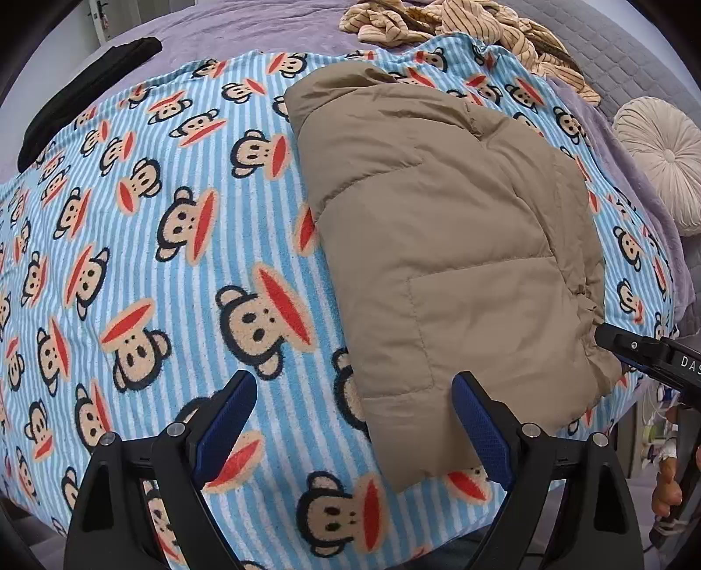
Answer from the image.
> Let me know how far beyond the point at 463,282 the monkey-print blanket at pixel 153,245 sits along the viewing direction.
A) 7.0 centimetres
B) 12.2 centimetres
A
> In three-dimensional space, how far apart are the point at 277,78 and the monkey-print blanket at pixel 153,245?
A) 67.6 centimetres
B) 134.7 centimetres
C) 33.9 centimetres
C
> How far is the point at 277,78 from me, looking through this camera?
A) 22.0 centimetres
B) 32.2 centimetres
B
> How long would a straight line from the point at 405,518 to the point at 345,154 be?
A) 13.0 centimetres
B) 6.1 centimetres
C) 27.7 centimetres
C
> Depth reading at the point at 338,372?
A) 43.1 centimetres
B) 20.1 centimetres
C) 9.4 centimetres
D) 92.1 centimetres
B
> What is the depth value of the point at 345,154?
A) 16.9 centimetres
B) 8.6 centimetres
A
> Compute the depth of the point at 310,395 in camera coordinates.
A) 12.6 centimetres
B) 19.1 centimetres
B
